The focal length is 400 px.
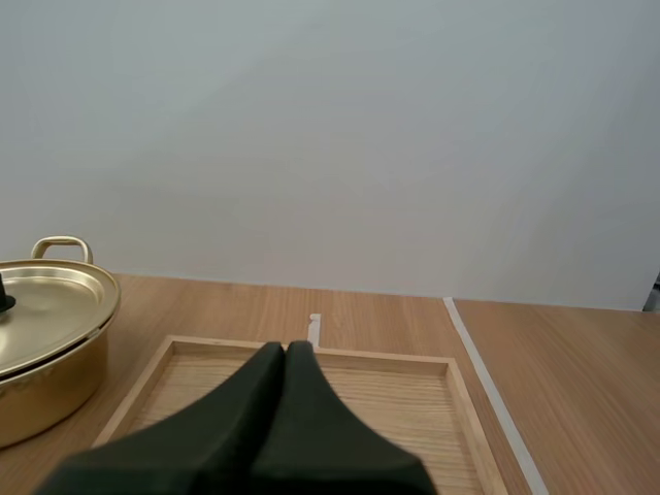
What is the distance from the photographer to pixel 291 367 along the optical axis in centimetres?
9.8

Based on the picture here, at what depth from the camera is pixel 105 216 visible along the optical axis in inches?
18.39

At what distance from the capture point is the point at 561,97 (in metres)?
0.402

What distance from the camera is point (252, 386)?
3.23 inches

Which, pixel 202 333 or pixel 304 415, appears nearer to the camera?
pixel 304 415

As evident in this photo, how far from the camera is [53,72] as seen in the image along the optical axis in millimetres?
402

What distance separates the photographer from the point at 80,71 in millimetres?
401

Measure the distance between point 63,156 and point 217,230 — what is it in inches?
7.25

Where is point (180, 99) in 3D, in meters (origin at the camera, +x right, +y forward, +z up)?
(-0.157, 0.411, 0.157)

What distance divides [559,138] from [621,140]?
6.6 centimetres

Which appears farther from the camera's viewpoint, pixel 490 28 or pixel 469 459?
pixel 490 28

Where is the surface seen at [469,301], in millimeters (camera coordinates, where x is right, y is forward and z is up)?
(172, 500, -63)

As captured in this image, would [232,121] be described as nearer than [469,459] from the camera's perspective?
No

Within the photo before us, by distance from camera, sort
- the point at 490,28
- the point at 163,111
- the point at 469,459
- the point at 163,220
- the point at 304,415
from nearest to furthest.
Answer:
the point at 304,415 < the point at 469,459 < the point at 490,28 < the point at 163,111 < the point at 163,220

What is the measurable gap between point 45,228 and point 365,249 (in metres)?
0.384

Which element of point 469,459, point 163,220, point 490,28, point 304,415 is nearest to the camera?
point 304,415

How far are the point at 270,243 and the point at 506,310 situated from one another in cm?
29.8

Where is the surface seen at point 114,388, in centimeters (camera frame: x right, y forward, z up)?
(-17.9, 32.5, -11.2)

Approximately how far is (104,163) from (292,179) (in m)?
0.209

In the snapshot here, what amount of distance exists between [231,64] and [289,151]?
0.101m

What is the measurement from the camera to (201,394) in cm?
31.6

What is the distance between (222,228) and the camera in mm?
470

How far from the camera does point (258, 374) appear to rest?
0.088m
